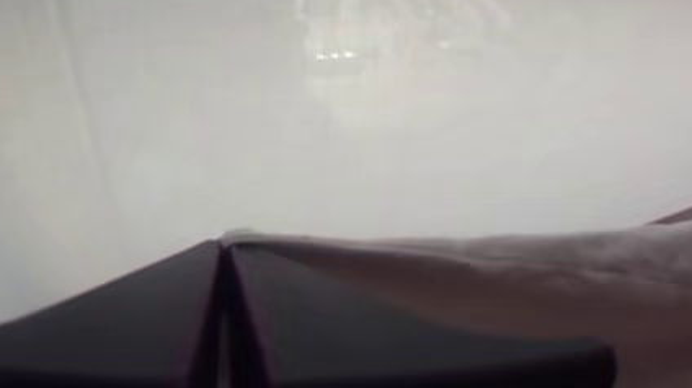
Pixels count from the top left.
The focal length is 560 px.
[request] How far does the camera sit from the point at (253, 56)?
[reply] 11.9 in.
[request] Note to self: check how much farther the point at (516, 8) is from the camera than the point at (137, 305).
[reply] 10.6 in.
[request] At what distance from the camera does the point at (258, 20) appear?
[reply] 11.4 in.
